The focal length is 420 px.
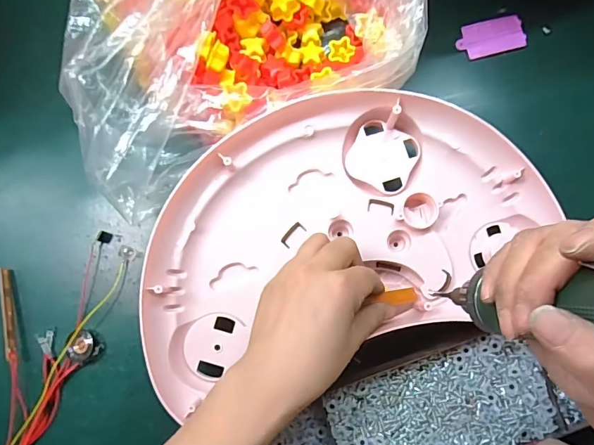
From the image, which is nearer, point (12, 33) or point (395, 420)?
point (395, 420)

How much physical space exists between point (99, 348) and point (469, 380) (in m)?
0.322

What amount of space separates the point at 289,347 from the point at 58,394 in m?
0.248

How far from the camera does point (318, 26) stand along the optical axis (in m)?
0.416

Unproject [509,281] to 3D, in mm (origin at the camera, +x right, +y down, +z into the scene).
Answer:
(104, 29, 192)

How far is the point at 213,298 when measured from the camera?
35.2 cm

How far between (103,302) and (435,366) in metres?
0.299

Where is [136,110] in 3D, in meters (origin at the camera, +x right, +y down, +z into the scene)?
(-0.116, -0.080, 0.332)

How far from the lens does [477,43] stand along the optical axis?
0.413 m

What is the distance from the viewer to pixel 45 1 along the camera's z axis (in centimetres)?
45.4

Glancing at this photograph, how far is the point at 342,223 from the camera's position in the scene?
14.15 inches

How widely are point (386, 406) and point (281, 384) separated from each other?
0.126 m

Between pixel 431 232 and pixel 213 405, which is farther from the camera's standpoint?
pixel 431 232

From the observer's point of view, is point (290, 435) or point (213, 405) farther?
point (290, 435)

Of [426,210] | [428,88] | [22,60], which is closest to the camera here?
[426,210]

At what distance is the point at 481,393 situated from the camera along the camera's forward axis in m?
0.320

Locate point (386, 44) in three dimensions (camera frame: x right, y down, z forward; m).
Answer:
(0.081, -0.153, 0.375)

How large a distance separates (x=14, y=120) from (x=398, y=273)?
38.3cm

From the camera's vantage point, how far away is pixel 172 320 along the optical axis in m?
0.336

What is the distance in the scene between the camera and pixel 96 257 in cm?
39.4

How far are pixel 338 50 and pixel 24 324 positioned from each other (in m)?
0.377

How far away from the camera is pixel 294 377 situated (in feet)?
0.818

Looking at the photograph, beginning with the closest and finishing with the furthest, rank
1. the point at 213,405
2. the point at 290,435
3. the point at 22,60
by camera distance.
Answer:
the point at 213,405
the point at 290,435
the point at 22,60
